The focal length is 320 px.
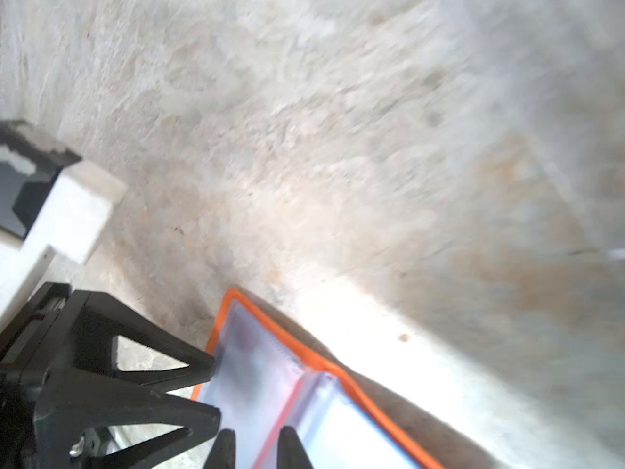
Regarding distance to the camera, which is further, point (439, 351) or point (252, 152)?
point (252, 152)

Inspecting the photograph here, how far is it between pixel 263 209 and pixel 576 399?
140 millimetres

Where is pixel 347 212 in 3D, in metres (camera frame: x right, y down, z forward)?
(0.014, -0.008, 0.152)

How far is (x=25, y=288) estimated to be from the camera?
9.9 centimetres

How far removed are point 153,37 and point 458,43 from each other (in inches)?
7.20

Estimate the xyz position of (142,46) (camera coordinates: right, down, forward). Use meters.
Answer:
(-0.119, -0.122, 0.212)

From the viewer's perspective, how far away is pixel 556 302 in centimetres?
12.2

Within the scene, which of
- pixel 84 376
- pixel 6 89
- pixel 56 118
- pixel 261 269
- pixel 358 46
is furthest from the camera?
pixel 6 89

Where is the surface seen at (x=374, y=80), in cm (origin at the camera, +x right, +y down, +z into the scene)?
(2.4, -5.9, 14.6)

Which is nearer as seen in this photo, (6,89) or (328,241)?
(328,241)

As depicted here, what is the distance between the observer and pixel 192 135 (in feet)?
0.634

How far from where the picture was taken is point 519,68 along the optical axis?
0.412 feet

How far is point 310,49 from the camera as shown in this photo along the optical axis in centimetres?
15.8

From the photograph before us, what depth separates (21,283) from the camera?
0.314 ft

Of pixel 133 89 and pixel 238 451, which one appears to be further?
pixel 133 89

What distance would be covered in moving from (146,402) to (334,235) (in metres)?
0.108

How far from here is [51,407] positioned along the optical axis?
0.298 ft

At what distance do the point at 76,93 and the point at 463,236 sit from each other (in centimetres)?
31.1

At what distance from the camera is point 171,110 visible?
0.201 metres

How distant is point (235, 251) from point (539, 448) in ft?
0.494

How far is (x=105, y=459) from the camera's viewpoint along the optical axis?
0.408 ft

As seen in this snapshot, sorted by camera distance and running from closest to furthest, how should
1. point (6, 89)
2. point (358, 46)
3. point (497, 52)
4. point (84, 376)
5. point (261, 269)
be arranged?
point (84, 376) < point (497, 52) < point (358, 46) < point (261, 269) < point (6, 89)

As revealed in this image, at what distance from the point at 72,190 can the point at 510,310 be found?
0.159 m
